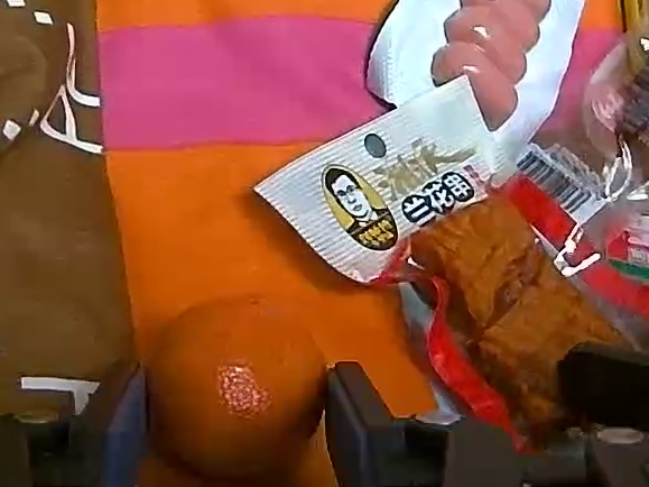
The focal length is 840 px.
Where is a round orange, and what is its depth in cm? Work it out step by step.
Position in the image: (237, 373)
Edges: (228, 298), (246, 476)
Apparent size = √((246 − 228)² + (476 − 298)²) = 179 px
Actual size ≈ 3.2 cm
Depth = focal length × actual size / apparent size = 840 × 3.2 / 179 = 15.0 cm
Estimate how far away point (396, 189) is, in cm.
22.7
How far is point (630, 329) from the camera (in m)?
0.211
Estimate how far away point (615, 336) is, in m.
0.195
